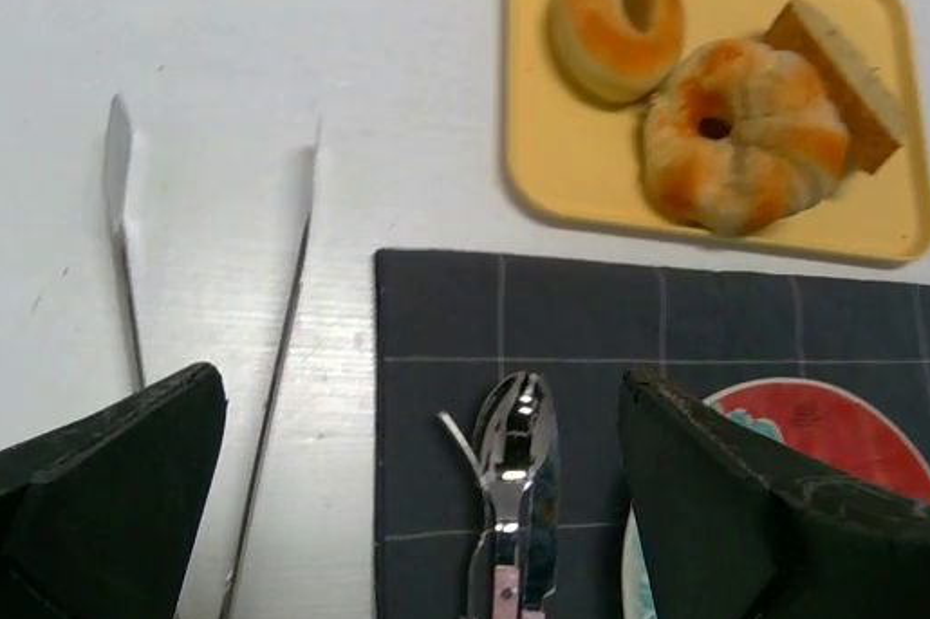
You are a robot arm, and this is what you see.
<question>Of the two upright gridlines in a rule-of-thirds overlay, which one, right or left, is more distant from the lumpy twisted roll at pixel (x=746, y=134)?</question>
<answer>Left</answer>
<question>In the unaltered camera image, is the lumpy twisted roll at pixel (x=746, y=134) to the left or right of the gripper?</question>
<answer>Right</answer>
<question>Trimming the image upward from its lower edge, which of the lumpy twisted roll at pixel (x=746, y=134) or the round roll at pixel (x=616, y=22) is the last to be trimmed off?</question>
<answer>The round roll</answer>
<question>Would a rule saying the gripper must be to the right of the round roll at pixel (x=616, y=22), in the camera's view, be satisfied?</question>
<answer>No</answer>
